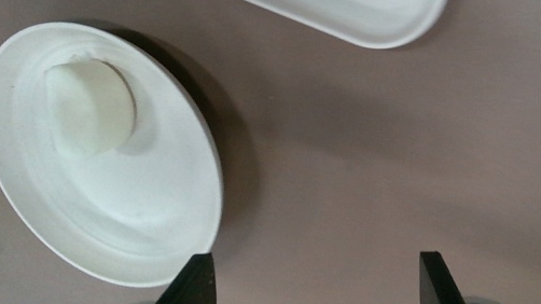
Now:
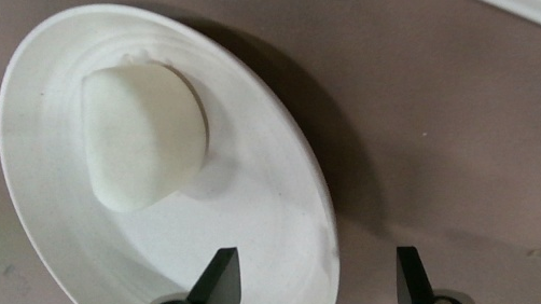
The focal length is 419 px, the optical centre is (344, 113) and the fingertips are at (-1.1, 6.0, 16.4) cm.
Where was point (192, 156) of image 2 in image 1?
[125, 122]
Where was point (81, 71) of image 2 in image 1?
[43, 67]
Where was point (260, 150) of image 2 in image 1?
[171, 116]
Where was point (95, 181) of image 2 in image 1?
[55, 139]
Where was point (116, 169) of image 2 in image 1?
[71, 130]
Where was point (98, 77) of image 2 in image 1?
[55, 70]
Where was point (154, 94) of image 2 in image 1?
[95, 80]
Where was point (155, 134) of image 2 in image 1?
[97, 106]
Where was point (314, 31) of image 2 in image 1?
[197, 36]
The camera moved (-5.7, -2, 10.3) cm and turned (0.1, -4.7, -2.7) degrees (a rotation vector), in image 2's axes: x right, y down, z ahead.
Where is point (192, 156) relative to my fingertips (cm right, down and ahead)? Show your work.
Match in image 1: (125, 122)
Lens distortion: small
Corrected for the turn = (125, 122) rotated by (-0.1, 4.7, 2.7) degrees = (167, 113)
Shift in y = 113 - 156 = -43 px
Pixels from centre = 113 - 113 = 0 px
Depth = (focal length * move down - pixels from centre * move ahead) / shift = (419 * (-2) - 0 * 10.3) / (-43) = (-838 - 0) / (-43) = -838 / (-43) = 19.5 cm
Right of the camera = (x - centre x) * depth / focal length = (192 - 344) * 19.5 / 419 = -7.1 cm
Down from the camera = (y - centre y) * depth / focal length = (156 - 113) * 19.5 / 419 = 2.0 cm
Offset = (right, down, depth) - fingertips = (-7.1, 2.0, 19.5) - (-1.1, 6.0, 16.4) = (-6.0, -4.0, 3.1) cm
Between the fingers? no
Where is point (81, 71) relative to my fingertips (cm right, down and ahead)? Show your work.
Match in image 1: (43, 67)
Lens distortion: small, but the shift is too small to rely on once the turn is undone
Depth ~ 20.8 cm
Right of the camera = (x - centre x) * depth / focal length = (81 - 344) * 20.8 / 419 = -13.1 cm
Down from the camera = (y - centre y) * depth / focal length = (71 - 113) * 20.8 / 419 = -2.1 cm
Offset = (right, down, depth) - fingertips = (-13.1, -2.1, 20.8) - (-1.1, 6.0, 16.4) = (-12.0, -8.1, 4.4) cm
Between the fingers? no
